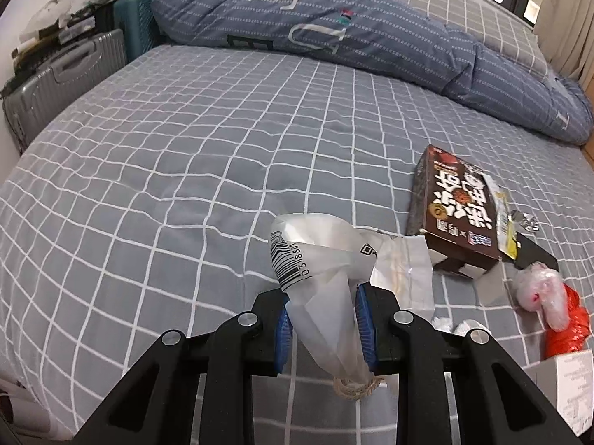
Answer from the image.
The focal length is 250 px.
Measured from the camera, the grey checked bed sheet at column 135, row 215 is twenty-one centimetres away.
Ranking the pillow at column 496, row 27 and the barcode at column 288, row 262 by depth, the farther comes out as the pillow.
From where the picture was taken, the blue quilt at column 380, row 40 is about fifty-five centimetres away.
